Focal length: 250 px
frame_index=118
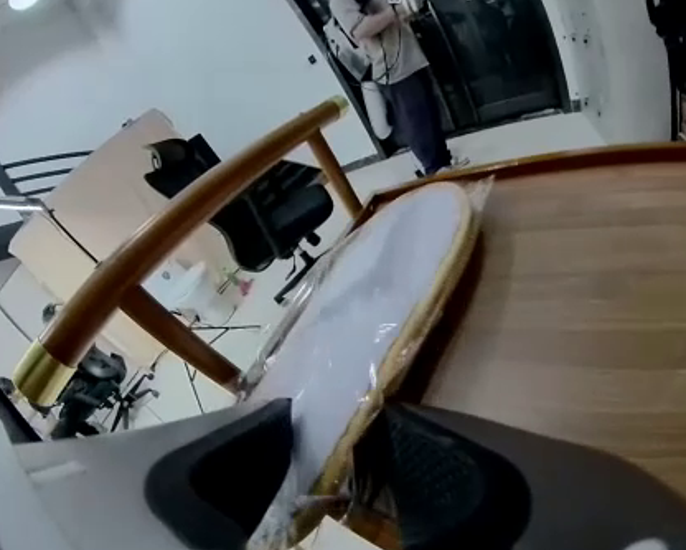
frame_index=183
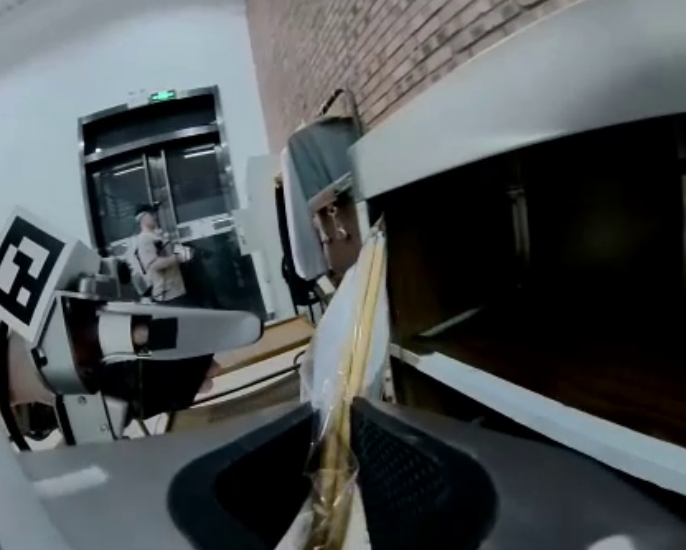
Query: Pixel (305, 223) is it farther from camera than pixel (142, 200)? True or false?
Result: False
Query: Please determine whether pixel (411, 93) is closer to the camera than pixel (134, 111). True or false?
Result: True
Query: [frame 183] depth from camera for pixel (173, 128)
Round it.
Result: 9 ft
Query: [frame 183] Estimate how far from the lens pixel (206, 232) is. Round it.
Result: 10 ft
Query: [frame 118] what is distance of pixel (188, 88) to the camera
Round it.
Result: 9 ft
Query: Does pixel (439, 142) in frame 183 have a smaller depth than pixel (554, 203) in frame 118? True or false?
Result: False
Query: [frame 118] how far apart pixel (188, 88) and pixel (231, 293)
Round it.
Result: 11 ft
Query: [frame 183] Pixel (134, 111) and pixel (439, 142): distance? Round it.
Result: 13 ft
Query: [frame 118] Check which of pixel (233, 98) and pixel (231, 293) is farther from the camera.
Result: Pixel (233, 98)
